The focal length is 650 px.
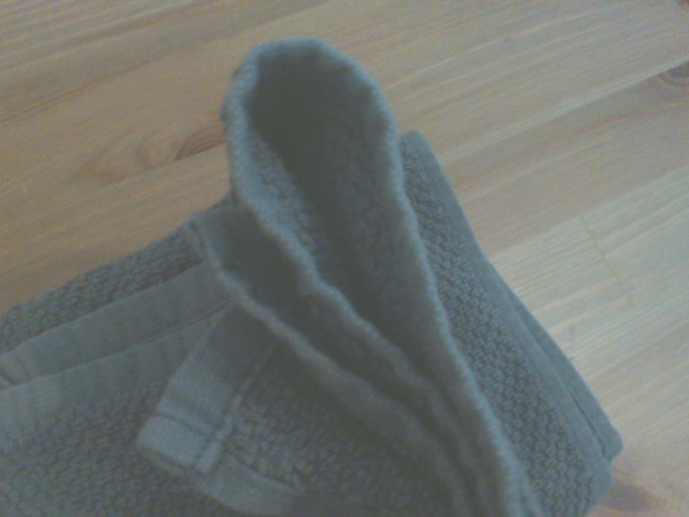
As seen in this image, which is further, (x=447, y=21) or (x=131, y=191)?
(x=447, y=21)

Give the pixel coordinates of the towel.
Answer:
(355,322)

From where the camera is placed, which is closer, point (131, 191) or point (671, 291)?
point (131, 191)

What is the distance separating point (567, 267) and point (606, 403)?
6.2 centimetres

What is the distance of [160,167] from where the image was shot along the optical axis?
0.900ft

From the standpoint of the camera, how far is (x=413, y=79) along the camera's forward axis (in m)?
0.31

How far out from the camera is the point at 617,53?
0.33m

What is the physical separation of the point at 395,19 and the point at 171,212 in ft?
0.47

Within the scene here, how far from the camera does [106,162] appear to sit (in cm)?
27.1

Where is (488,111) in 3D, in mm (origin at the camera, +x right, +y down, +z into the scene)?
(69, -73, 310)

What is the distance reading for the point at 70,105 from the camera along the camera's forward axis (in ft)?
0.90

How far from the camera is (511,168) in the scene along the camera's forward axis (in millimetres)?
305

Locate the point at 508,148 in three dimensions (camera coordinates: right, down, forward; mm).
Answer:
(78, -56, 307)

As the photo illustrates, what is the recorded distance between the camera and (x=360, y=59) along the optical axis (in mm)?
304

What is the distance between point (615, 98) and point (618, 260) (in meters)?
0.08

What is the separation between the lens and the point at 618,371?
289mm

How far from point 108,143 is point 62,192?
27 mm

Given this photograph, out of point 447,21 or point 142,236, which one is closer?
point 142,236
